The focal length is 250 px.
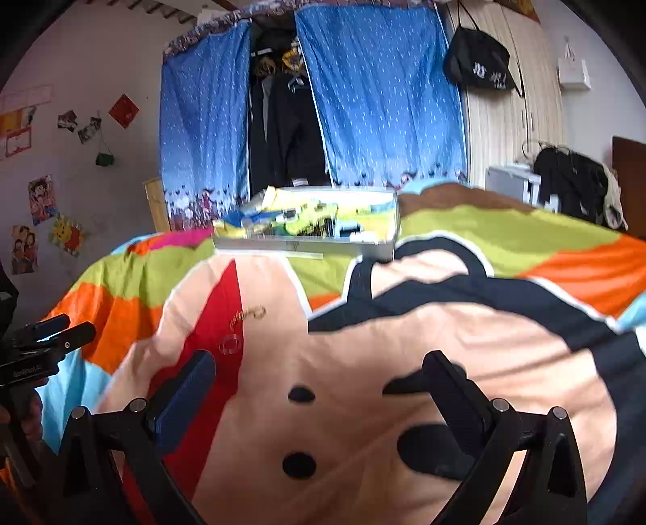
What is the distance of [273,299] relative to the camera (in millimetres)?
397

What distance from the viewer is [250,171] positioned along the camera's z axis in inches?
44.75

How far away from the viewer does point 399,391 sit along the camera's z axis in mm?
251

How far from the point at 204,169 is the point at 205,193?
138 mm

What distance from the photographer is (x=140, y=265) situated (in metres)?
0.56

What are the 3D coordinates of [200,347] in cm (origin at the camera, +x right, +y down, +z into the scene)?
(-18.2, 10.2, 34.4)

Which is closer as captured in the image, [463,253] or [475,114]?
[463,253]

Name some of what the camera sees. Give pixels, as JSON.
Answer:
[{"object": "black bag", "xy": [478, 68]}]

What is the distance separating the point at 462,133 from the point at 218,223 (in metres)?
1.09

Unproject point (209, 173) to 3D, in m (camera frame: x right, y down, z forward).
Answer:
(-0.592, -0.584, 1.164)

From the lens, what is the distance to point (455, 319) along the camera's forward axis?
0.29 metres

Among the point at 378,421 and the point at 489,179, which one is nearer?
the point at 378,421

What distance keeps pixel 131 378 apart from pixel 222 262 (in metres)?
0.27

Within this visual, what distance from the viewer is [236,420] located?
21.4 centimetres

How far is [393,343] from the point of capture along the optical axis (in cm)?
30.1

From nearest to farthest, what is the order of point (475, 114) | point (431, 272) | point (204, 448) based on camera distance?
1. point (204, 448)
2. point (431, 272)
3. point (475, 114)

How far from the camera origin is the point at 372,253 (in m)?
0.38

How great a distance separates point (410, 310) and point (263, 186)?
42.29 inches
